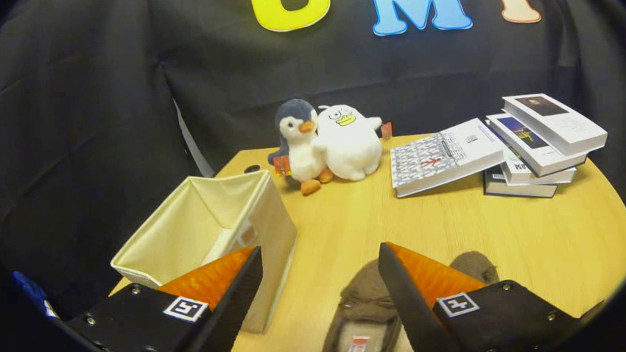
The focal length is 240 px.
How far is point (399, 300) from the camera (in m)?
0.097
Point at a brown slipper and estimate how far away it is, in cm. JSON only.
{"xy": [361, 322], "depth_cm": 24.9}
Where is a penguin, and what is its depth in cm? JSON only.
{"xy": [299, 146], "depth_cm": 55.1}
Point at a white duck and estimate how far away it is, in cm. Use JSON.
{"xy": [347, 141], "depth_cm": 53.3}
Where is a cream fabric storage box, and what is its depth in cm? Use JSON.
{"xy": [209, 226], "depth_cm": 45.5}
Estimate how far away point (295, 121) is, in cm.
52.3
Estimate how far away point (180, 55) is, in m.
0.825
